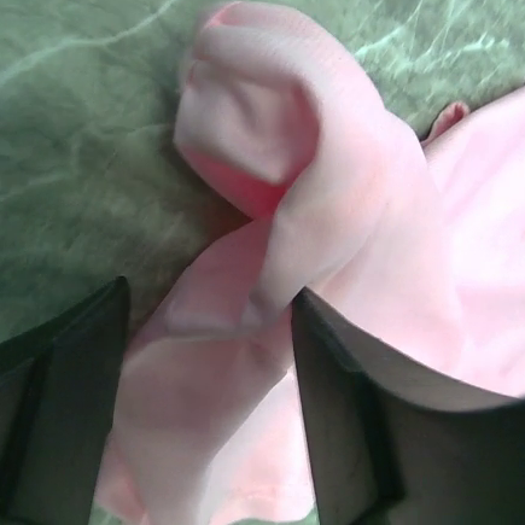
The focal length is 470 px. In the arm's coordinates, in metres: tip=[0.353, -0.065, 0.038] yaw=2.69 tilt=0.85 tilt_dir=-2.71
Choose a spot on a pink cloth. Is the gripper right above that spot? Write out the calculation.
Pink cloth: pixel (466, 248)
Spot straight below the gripper: (200, 290)
Error right in the picture ≈ 0.176 m
Error up in the picture ≈ -0.016 m (measured parallel to the ground, though from here the point appears above the landing spot)
Picture right, in the arm's axes = (cos(yaw), sin(yaw)) = (cos(2.69), sin(2.69)) = (-0.900, 0.436)
Picture up, in the arm's axes = (-sin(yaw), cos(yaw)) = (-0.436, -0.900)
Move = error right · picture right + error up · picture up = 0.176 · (-0.900, 0.436) + (-0.016) · (-0.436, -0.900) = (-0.151, 0.091) m
New position = tip + move = (0.353, -0.065) + (-0.151, 0.091) = (0.202, 0.026) m
Length of the move = √((-0.151)² + 0.091²) = 0.176 m
Lined up (within 0.02 m)? 0.176 ≥ 0.02, so no
